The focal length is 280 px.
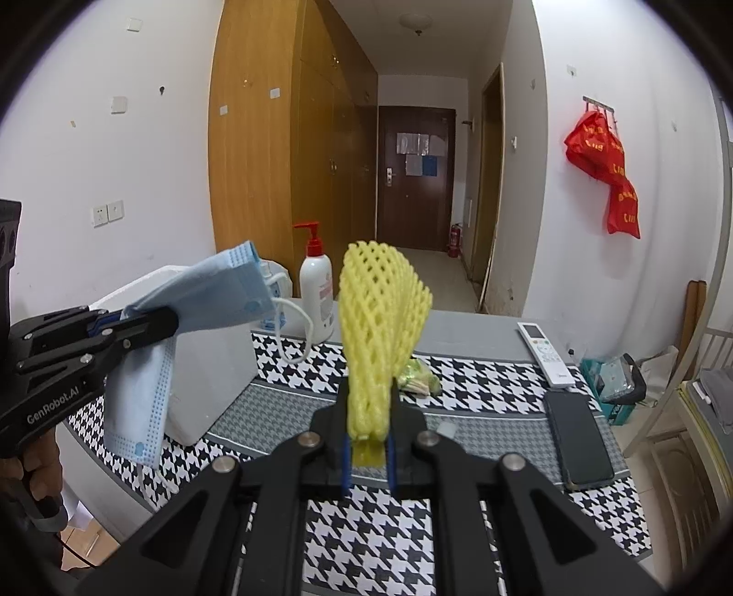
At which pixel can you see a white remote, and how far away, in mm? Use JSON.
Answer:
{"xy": [544, 353], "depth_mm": 409}

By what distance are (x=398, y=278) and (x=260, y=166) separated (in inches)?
61.27

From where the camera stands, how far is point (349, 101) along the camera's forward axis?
6.648 ft

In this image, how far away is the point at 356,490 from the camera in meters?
0.240

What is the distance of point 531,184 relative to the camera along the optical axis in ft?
3.815

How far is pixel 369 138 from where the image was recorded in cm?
292.6

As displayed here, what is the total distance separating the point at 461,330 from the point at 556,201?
3.334 feet

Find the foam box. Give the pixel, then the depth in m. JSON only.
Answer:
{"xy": [215, 366], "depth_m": 0.301}

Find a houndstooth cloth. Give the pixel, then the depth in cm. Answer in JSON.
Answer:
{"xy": [366, 527], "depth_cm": 20.3}

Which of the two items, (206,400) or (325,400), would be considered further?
(325,400)

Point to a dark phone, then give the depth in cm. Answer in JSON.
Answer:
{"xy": [577, 440], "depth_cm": 25.1}

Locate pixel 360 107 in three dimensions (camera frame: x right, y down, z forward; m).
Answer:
(-0.063, -2.131, 2.366)

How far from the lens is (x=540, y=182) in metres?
1.051

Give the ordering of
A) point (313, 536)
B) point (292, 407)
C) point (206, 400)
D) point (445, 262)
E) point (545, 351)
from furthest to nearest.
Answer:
point (445, 262) > point (545, 351) > point (292, 407) > point (206, 400) > point (313, 536)

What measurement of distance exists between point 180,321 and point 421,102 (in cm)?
406.2

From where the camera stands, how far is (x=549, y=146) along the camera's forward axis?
903 millimetres

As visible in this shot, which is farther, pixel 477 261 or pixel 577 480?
pixel 477 261

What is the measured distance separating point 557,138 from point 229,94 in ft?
5.803

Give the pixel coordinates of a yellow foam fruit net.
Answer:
(380, 312)

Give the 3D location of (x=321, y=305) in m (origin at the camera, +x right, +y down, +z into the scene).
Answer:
(-0.072, -0.010, 0.448)

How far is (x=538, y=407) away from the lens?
326mm

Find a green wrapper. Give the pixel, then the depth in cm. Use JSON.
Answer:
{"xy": [419, 378], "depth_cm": 35.9}

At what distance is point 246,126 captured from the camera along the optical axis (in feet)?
4.027
